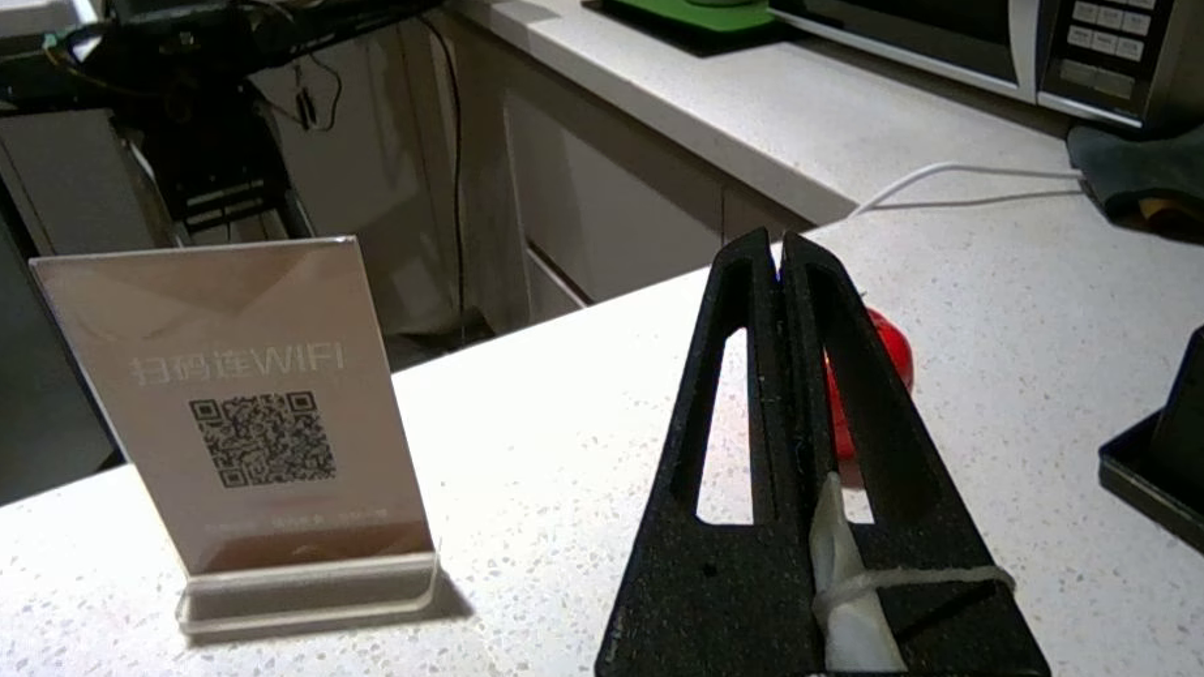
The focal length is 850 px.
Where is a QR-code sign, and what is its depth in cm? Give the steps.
Location: (245, 427)
Endpoints: (128, 464), (395, 395)
Apparent span = √((395 - 128)² + (464 - 395)²) = 276 px
Actual span ≈ 10.1 cm
Depth = focal length · actual span / apparent span = 850 · 10.1 / 276 = 31.1 cm
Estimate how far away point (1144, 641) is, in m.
0.323
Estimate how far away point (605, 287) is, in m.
1.137
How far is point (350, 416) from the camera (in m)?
0.308
